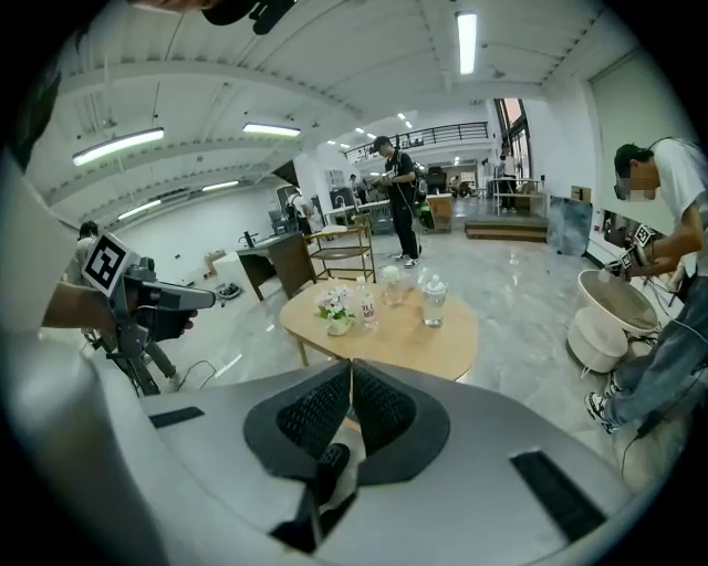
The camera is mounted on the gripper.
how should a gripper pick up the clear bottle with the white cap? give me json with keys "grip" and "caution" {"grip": "close the jaws around the sides of the bottle's body and keep it upright", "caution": "squeeze gently so the bottle doesn't get crushed, and avoid knocking the things beside it"}
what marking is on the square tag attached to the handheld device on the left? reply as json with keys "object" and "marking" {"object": "square tag on the handheld device", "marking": "a blocky black and white pattern, like a fiducial marker"}
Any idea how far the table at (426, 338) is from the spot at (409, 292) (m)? 0.31m.
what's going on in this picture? a fisheye view over a gripper's dark jaws shows a bright white indoor space with a light wooden table holding flowers and bottles, while several people stand or work around the room.
